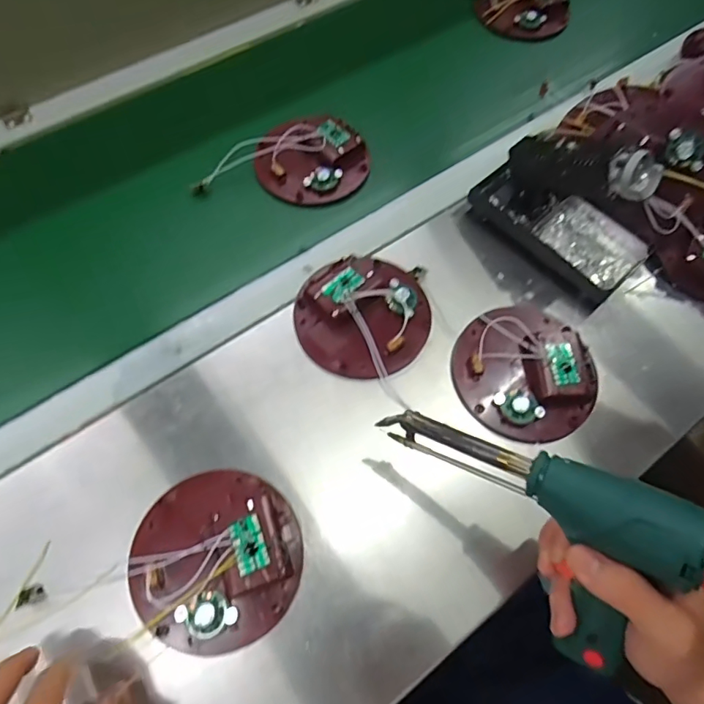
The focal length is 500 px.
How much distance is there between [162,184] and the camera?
3.554ft

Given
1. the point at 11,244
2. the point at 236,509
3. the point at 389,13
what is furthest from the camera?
the point at 389,13

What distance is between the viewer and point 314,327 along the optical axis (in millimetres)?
452

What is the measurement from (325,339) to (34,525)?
0.875 ft

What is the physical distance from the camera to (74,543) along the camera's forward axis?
37.6 cm

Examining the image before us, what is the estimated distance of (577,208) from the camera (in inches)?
20.08

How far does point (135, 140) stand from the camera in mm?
1053

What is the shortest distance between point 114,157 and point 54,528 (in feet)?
2.96

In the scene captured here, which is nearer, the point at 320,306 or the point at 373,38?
the point at 320,306

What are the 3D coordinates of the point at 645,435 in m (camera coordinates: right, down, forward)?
(0.548, 0.155, 0.933)

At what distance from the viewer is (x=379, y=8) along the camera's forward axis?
97.3 cm

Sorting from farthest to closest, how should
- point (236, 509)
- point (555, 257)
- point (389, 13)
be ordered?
point (389, 13) > point (555, 257) > point (236, 509)

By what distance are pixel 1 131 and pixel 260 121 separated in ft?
2.15

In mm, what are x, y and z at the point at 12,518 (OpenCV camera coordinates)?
(-256, 126, 376)

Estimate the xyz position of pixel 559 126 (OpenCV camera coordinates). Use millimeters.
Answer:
(222, -241, 534)

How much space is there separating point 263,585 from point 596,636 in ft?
0.71

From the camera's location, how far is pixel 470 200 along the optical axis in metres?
0.51

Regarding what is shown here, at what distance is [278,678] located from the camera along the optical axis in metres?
0.35

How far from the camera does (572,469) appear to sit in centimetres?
27.6

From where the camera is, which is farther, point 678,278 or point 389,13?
point 389,13

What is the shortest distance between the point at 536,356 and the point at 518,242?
13.9 cm

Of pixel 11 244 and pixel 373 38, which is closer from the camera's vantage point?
pixel 11 244

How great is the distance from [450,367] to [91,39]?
98.3cm
